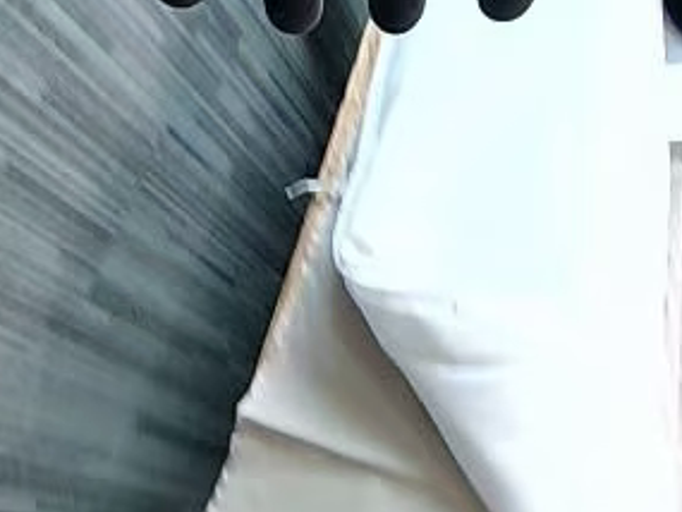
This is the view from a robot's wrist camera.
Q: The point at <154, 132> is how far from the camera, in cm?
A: ~89.4 centimetres.
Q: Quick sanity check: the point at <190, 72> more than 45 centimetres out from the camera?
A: Yes.
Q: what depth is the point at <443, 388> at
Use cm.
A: ~60.4 centimetres.
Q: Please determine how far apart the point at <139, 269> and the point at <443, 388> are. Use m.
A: ~0.442 metres.
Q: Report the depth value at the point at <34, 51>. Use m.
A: ~0.736 metres.
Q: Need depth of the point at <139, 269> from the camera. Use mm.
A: ~899 millimetres.
